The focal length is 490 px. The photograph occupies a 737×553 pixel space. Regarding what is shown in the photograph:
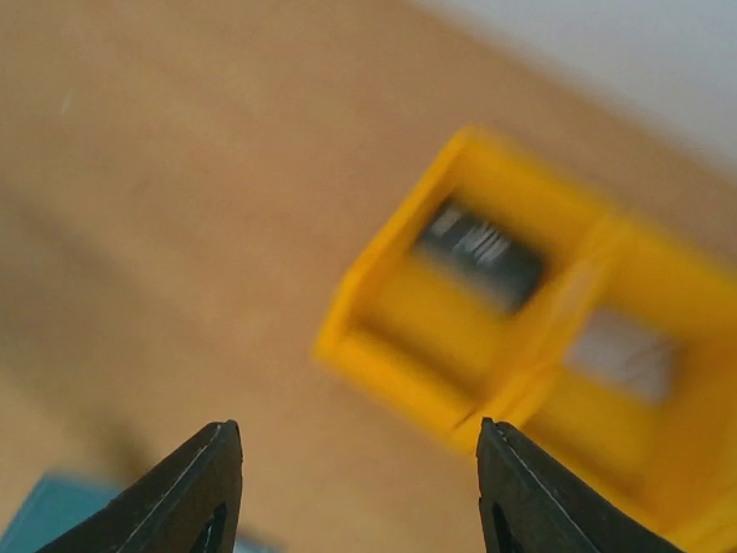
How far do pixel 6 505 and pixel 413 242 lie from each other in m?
0.316

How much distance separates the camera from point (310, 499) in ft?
1.020

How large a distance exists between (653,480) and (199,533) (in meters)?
0.332

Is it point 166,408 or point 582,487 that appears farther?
point 166,408

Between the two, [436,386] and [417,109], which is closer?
[436,386]

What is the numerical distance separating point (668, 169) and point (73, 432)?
0.506 meters

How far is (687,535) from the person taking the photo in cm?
26.7

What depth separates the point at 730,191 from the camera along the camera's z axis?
16.56 inches

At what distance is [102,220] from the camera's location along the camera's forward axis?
0.369 metres

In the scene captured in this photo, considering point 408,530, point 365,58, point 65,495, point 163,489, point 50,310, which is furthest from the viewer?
point 365,58

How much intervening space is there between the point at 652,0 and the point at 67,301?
50.0 centimetres

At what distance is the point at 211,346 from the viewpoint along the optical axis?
0.341m

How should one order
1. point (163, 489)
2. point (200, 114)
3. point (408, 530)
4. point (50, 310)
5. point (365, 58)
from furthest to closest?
point (365, 58) > point (200, 114) > point (50, 310) > point (408, 530) > point (163, 489)

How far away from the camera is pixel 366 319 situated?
1.156 ft

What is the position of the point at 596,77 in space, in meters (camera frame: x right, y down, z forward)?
(0.212, -0.186, 0.457)

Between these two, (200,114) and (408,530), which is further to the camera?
(200,114)

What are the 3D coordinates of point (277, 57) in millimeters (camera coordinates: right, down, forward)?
(-83, -198, 438)

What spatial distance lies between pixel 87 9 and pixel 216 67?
14.3 cm

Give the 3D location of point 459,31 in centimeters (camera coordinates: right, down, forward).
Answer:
(8.7, -23.4, 46.5)

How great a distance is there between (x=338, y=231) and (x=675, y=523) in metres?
0.282

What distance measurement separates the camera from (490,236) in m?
0.358

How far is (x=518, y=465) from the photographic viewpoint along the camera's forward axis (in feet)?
0.239

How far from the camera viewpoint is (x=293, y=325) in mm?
351
